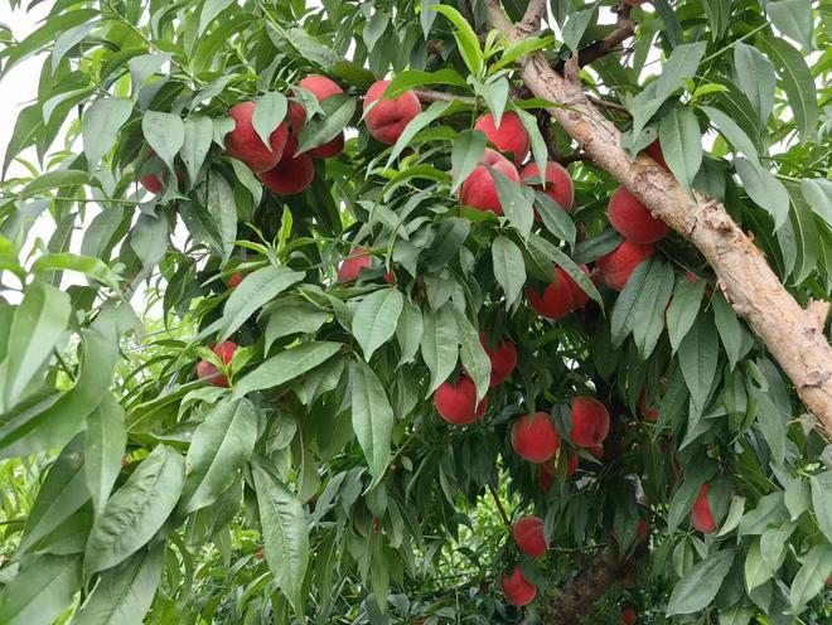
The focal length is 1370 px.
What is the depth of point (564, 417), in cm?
159.3
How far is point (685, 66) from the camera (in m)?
1.269
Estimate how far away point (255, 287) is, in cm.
114.7
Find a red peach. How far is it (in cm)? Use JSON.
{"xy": [252, 141], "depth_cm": 134.3}
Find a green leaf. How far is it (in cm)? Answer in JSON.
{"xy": [283, 534], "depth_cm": 105.6}
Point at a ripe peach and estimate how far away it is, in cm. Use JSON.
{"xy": [300, 114], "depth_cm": 140.2}
